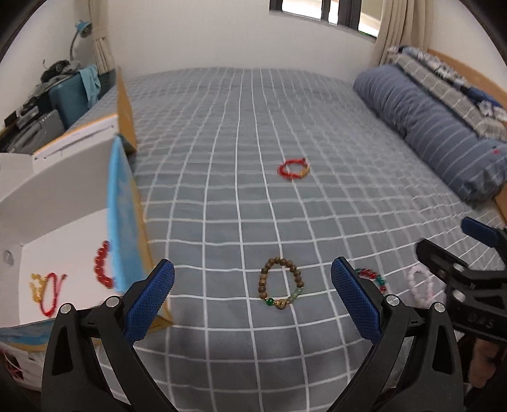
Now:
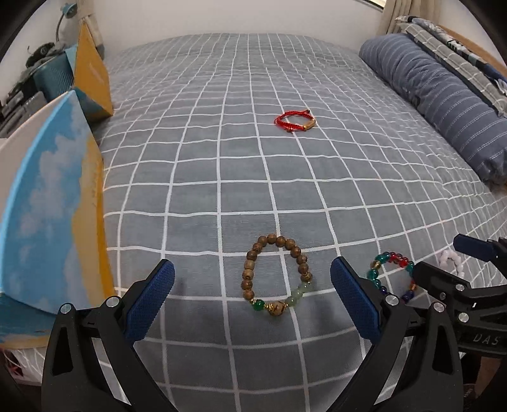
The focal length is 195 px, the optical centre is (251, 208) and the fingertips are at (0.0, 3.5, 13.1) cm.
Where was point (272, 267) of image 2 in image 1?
[277, 278]
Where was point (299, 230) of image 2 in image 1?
[296, 254]
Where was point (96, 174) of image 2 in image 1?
[139, 208]
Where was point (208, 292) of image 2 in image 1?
[237, 294]
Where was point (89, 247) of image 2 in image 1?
[141, 266]
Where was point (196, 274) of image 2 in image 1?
[228, 283]
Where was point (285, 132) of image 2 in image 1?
[286, 180]
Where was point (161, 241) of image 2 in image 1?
[201, 261]
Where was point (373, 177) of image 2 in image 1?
[353, 213]
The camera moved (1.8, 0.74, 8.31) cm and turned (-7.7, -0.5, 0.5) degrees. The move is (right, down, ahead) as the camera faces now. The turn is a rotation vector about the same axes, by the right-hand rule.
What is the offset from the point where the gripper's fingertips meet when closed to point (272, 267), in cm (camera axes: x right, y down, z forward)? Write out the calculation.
Same point in image 1: (277, 278)
Lens distortion: too large to triangulate
Depth ~ 14.8 cm
Right of the camera ~ 1.6 cm
Down from the camera ~ 4.7 cm
From the fingertips = (right, down, depth) - fingertips = (1.6, 4.7, 14.8) - (0.0, 3.5, 13.1) = (1.6, 1.2, 1.7) cm
Between the fingers? maybe
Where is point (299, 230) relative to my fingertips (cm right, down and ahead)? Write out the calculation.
Same point in image 1: (296, 254)
Lens distortion: small
Corrected for the turn = (296, 254) rotated by (7.7, 0.5, -0.5) degrees = (297, 227)
Shift in y = 227 - 230 = -3 px, too small to triangulate
Depth ~ 16.5 cm
Right of the camera = (x - centre x) * depth / focal length = (299 - 251) * 16.5 / 195 = 4.1 cm
Down from the camera = (y - centre y) * depth / focal length = (230 - 208) * 16.5 / 195 = 1.9 cm
From the fingertips = (right, down, depth) - fingertips = (4.1, 1.9, 16.5) - (0.0, 3.5, 13.1) = (4.1, -1.6, 3.4) cm
Between the fingers? no
